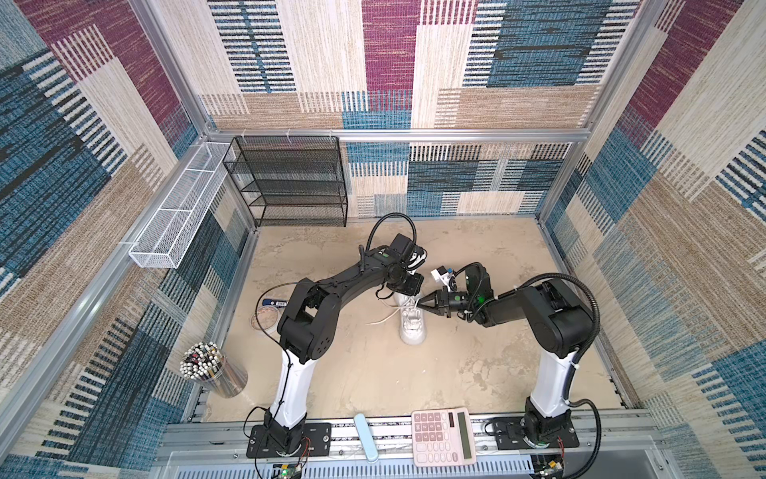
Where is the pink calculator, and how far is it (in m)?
(449, 430), 0.740 m
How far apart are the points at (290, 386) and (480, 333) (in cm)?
57.9
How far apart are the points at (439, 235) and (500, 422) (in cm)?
65.8
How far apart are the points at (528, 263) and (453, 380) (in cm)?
51.5
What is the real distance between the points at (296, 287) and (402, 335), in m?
0.437
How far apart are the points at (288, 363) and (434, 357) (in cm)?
45.5
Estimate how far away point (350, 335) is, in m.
0.927
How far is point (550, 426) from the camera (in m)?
0.654
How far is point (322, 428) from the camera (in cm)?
76.6
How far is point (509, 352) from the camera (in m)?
0.887
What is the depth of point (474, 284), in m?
0.822
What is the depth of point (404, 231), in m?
1.194
